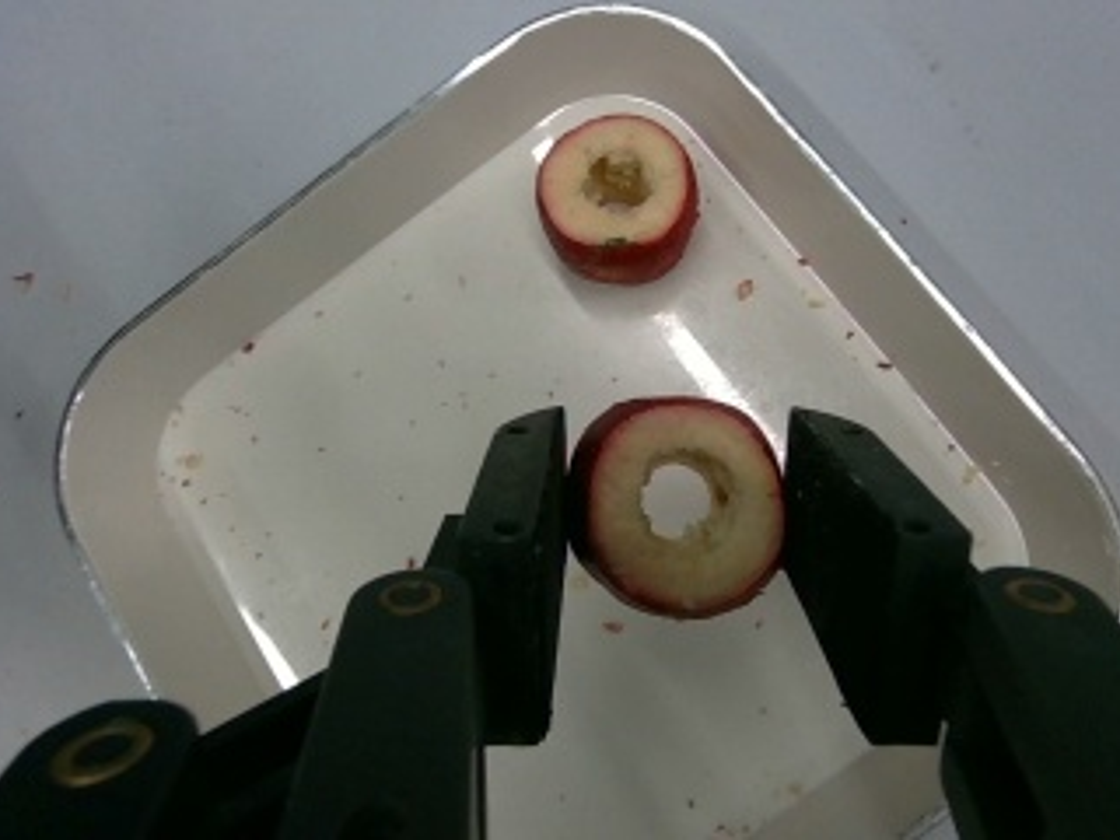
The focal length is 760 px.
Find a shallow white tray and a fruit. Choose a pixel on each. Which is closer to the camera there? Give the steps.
Shallow white tray: at (288, 407), depth ≈ 15.6 cm
Fruit: at (687, 575), depth ≈ 8.2 cm
Depths: 8.2 < 15.6
Closer to the camera: fruit
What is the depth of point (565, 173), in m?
0.135
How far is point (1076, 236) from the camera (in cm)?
14.1
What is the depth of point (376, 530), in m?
0.148
